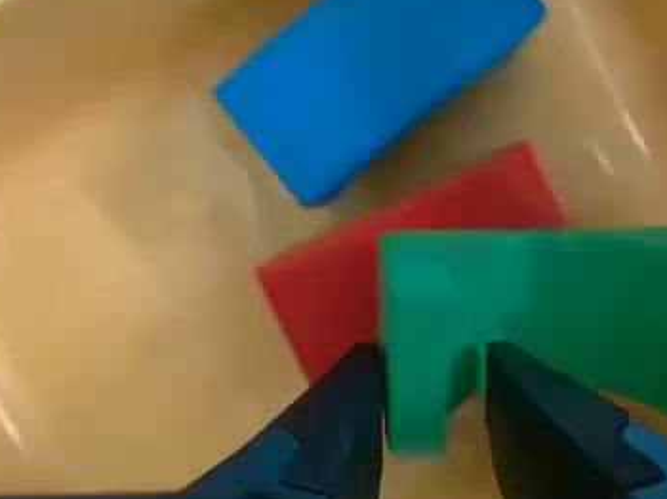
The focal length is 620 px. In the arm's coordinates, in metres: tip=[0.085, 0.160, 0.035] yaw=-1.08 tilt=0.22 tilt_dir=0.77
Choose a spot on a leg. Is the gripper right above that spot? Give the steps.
Leg: at (427, 402)
Going straight down, the gripper lands at: (440, 365)
Error right in the image ≈ -0.001 m
Error up in the image ≈ -0.005 m
Image right, in the arm's axes = (cos(yaw), sin(yaw)) = (cos(-1.08), sin(-1.08)) = (0.471, -0.882)
Image up, in the arm's axes = (-sin(yaw), cos(yaw)) = (0.882, 0.471)
Move = error right × image right + error up × image up = -0.001 × (0.471, -0.882) + (-0.005) × (0.882, 0.471) = (-0.005, -0.001) m
Target = tip + move = (0.085, 0.160) + (-0.005, -0.001) = (0.080, 0.159) m
Distance to move = √((-0.005)² + (-0.001)²) = 0.005 m
Lined up (within 0.02 m)? 0.005 < 0.02, so yes
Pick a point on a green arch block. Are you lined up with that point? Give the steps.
Green arch block: at (601, 324)
Going straight down, the gripper lands at: (440, 365)
Error right in the image ≈ 0.029 m
Error up in the image ≈ 0.007 m
Image right, in the arm's axes = (cos(yaw), sin(yaw)) = (cos(-1.08), sin(-1.08)) = (0.471, -0.882)
Image up, in the arm's axes = (-sin(yaw), cos(yaw)) = (0.882, 0.471)
Move = error right × image right + error up × image up = 0.029 × (0.471, -0.882) + 0.007 × (0.882, 0.471) = (0.020, -0.022) m
Target = tip + move = (0.085, 0.160) + (0.020, -0.022) = (0.105, 0.138) m
Distance to move = √(0.020² + (-0.022)²) = 0.030 m
Lined up (within 0.02 m)? 0.030 ≥ 0.02, so no
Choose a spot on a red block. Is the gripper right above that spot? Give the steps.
Red block: at (328, 286)
Going straight down, the gripper lands at: (440, 365)
Error right in the image ≈ -0.022 m
Error up in the image ≈ 0.010 m
Image right, in the arm's axes = (cos(yaw), sin(yaw)) = (cos(-1.08), sin(-1.08)) = (0.471, -0.882)
Image up, in the arm's axes = (-sin(yaw), cos(yaw)) = (0.882, 0.471)
Move = error right × image right + error up × image up = -0.022 × (0.471, -0.882) + 0.010 × (0.882, 0.471) = (-0.002, 0.024) m
Target = tip + move = (0.085, 0.160) + (-0.002, 0.024) = (0.083, 0.184) m
Distance to move = √((-0.002)² + 0.024²) = 0.024 m
Lined up (within 0.02 m)? 0.024 ≥ 0.02, so no
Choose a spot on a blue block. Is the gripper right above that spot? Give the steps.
Blue block: at (378, 54)
Going straight down, the gripper lands at: (440, 365)
Error right in the image ≈ -0.011 m
Error up in the image ≈ 0.055 m
Image right, in the arm's axes = (cos(yaw), sin(yaw)) = (cos(-1.08), sin(-1.08)) = (0.471, -0.882)
Image up, in the arm's axes = (-sin(yaw), cos(yaw)) = (0.882, 0.471)
Move = error right × image right + error up × image up = -0.011 × (0.471, -0.882) + 0.055 × (0.882, 0.471) = (0.043, 0.036) m
Target = tip + move = (0.085, 0.160) + (0.043, 0.036) = (0.128, 0.196) m
Distance to move = √(0.043² + 0.036²) = 0.056 m
Lined up (within 0.02 m)? 0.056 ≥ 0.02, so no
